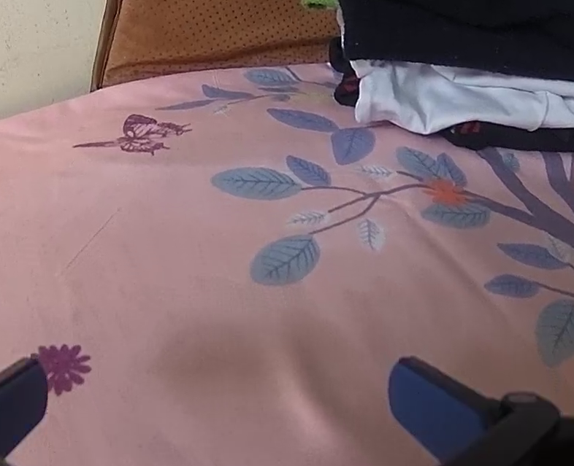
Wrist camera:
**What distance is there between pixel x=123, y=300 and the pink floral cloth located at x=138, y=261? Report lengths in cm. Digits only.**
2.8

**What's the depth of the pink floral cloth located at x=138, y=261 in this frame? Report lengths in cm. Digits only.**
24.4

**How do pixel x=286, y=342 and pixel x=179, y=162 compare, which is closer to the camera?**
pixel x=286, y=342

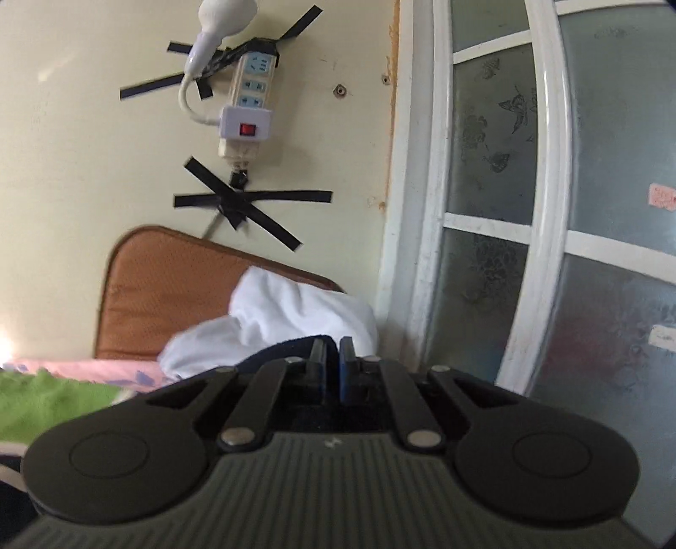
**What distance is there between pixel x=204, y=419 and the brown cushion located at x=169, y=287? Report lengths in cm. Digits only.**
41.6

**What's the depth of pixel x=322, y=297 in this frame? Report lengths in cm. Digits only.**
37.1

